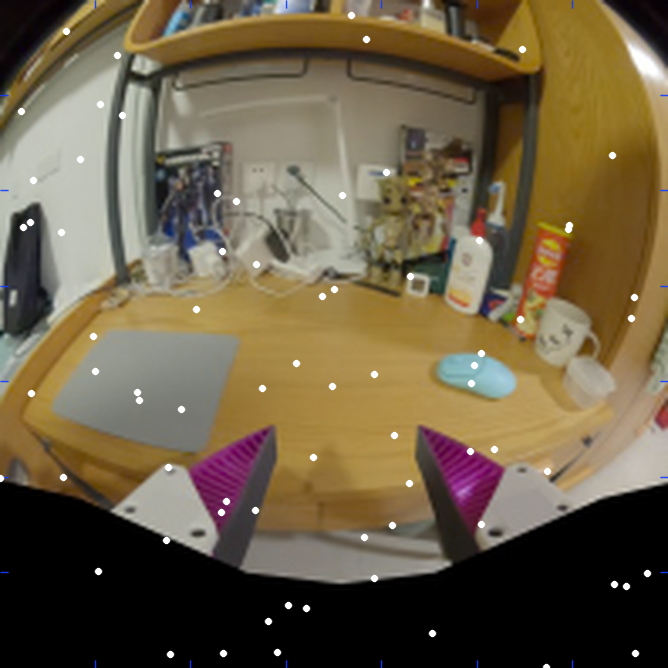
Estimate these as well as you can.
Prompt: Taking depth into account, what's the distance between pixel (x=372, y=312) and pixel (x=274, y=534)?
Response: Roughly 793 millimetres in a straight line.

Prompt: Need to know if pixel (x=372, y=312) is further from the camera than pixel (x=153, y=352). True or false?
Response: True.

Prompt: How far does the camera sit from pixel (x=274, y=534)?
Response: Around 784 millimetres.

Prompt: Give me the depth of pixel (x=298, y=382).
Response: That's 356 millimetres.

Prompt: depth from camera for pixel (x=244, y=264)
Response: The depth is 593 millimetres.

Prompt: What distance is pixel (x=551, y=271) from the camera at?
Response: It's about 391 millimetres away.

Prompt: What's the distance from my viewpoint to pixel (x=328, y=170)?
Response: Depth: 643 millimetres.

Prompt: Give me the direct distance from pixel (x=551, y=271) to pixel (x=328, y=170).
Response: About 547 millimetres.

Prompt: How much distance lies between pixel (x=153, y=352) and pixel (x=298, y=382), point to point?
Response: 228 millimetres

